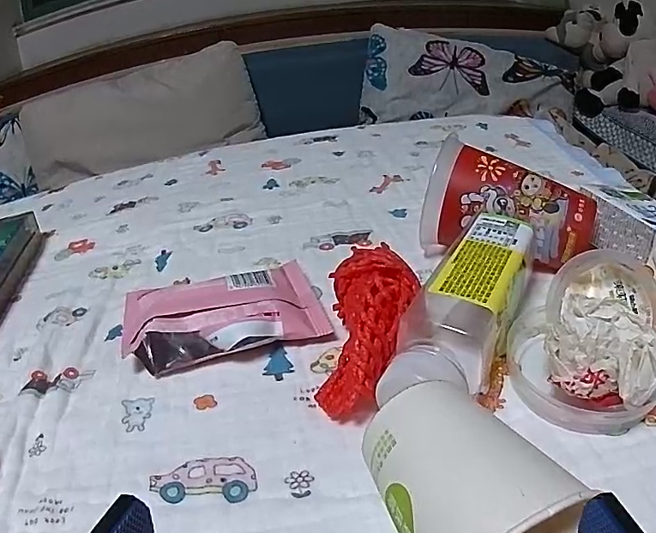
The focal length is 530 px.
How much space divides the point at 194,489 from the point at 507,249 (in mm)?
210

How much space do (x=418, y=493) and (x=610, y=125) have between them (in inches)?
55.84

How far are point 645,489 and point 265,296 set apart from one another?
23.7 centimetres

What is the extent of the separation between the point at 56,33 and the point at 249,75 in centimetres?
107.7

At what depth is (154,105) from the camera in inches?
46.72

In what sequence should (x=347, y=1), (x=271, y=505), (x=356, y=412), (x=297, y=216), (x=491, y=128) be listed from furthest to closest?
(x=347, y=1), (x=491, y=128), (x=297, y=216), (x=356, y=412), (x=271, y=505)

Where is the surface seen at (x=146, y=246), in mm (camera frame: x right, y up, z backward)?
(-166, 22, -464)

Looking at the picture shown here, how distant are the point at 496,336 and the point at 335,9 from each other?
1.563 metres

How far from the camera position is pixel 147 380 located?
0.304 meters

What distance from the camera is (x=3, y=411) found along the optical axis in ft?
0.952

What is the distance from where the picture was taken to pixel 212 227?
0.477 m

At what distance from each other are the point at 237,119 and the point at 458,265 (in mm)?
1101

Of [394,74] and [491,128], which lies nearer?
[491,128]

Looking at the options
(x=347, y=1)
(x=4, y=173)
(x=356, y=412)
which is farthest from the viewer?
(x=347, y=1)

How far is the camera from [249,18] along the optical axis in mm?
1600

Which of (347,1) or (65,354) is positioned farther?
(347,1)

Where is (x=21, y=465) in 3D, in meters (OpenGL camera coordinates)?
(-0.177, -0.105, -0.249)

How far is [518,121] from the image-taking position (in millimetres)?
705

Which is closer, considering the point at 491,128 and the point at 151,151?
the point at 491,128

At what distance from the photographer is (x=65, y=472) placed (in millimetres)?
244

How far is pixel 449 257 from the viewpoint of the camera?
0.287m

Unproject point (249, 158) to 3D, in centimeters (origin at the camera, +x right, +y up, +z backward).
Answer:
(-9.8, 13.5, -64.4)

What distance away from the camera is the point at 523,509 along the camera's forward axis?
0.136 meters
